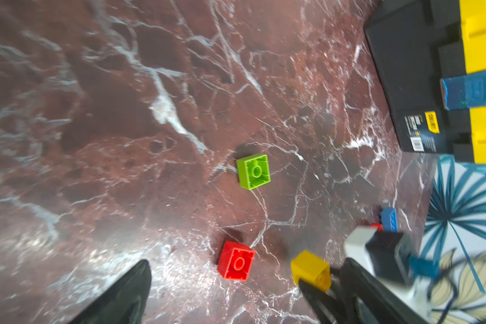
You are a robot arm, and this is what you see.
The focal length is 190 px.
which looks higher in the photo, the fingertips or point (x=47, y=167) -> point (x=47, y=167)
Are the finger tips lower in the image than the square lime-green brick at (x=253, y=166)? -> yes
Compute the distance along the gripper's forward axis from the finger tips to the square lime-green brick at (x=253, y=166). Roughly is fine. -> around 134 millimeters
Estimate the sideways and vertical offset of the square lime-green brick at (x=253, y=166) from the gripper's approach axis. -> 8 millimeters right, 23 millimeters down
